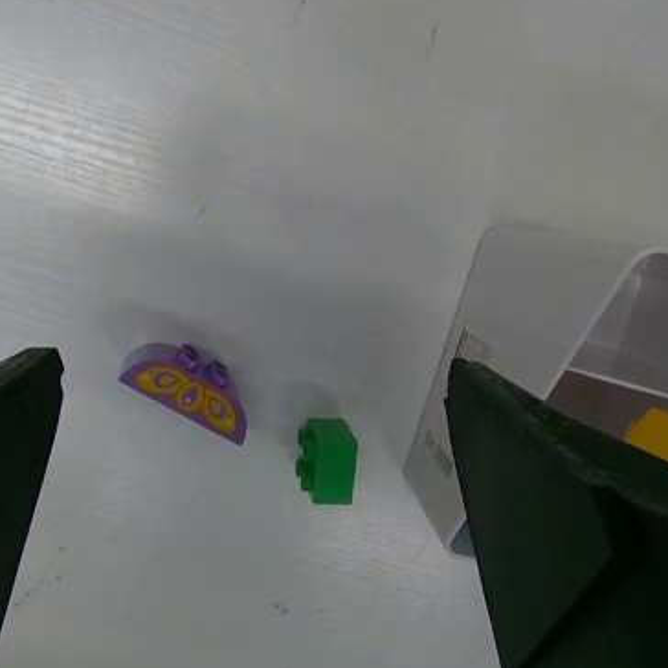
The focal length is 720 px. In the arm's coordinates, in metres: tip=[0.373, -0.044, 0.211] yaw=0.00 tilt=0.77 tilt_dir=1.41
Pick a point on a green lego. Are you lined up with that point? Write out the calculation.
Green lego: at (325, 467)
Where the gripper would land if lowered vertically: (203, 272)
Gap right in the image ≈ 0.055 m
Gap up in the image ≈ -0.088 m
Image right, in the arm's axes = (cos(yaw), sin(yaw)) = (cos(0.00), sin(0.00)) = (1.000, 0.000)
Image up, in the arm's axes = (-sin(yaw), cos(yaw)) = (0.000, 1.000)
Move = gap right × image right + gap up × image up = 0.055 × (1.000, 0.000) + (-0.088) × (0.000, 1.000) = (0.055, -0.088) m
New position = tip + move = (0.373, -0.044) + (0.055, -0.088) = (0.428, -0.132) m
Distance to move = √(0.055² + (-0.088)²) = 0.104 m
Lined up (within 0.02 m)? 0.104 ≥ 0.02, so no
